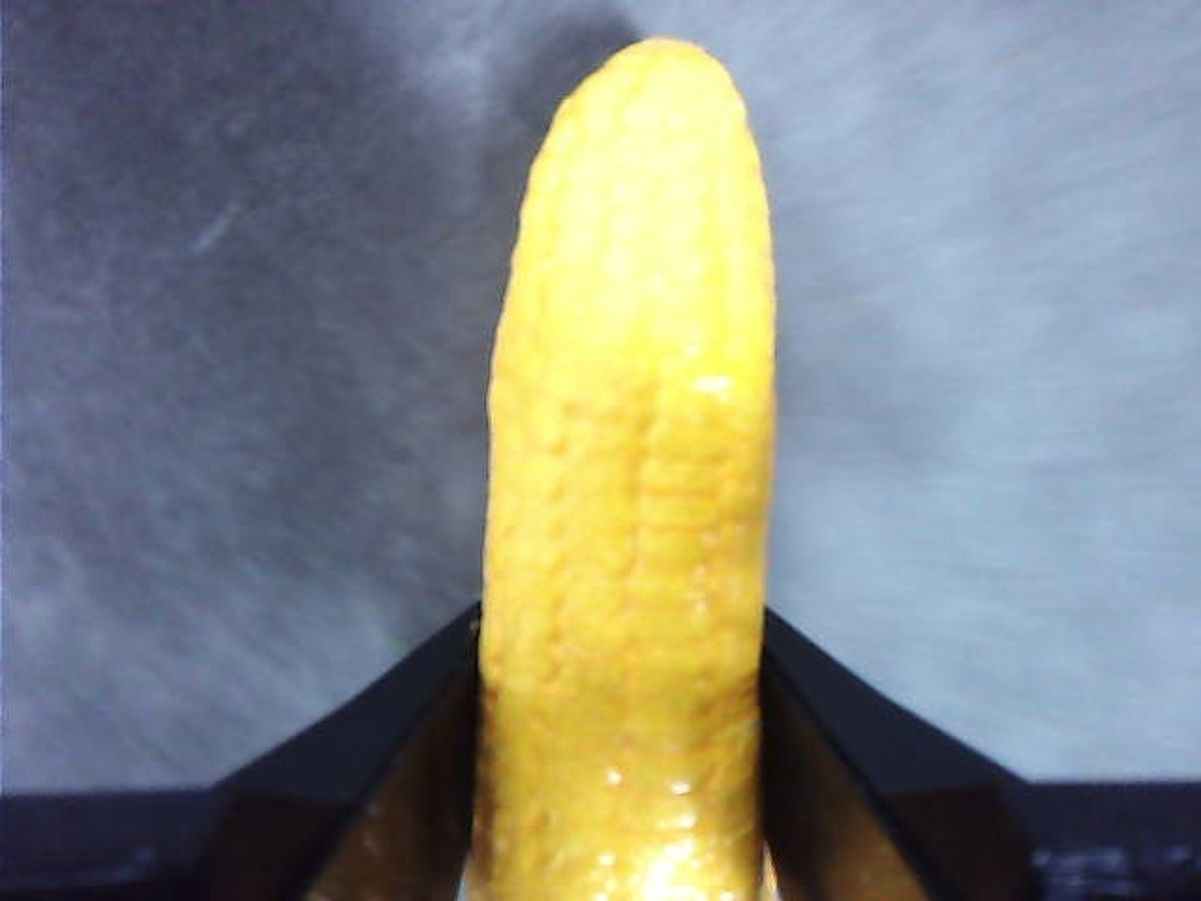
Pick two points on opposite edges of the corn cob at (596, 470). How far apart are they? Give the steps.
Real size ≈ 3.5 cm
Edges: (490, 470), (772, 470)
Size in pixels = 772 - 490 = 282 px
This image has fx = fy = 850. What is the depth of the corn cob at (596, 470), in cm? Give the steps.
Distance from the camera = focal length · real size / size in pixels = 850 · 3.5 / 282 = 10.5 cm
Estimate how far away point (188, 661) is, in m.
0.145
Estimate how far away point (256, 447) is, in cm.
14.3
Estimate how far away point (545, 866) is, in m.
0.077
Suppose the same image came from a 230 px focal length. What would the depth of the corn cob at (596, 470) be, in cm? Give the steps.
Distance from the camera = focal length · real size / size in pixels = 230 · 3.5 / 282 = 2.9 cm
